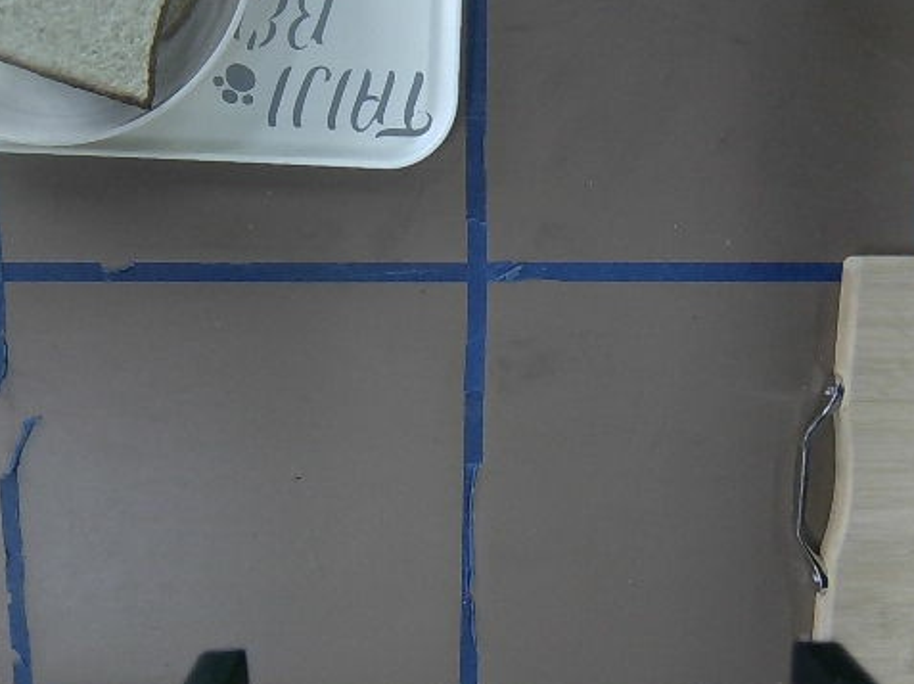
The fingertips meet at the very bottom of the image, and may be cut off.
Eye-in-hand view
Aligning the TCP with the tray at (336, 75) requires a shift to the left.
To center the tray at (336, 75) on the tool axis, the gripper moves 0.068 m left and 0.158 m up.
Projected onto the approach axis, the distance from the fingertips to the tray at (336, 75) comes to 0.294 m.
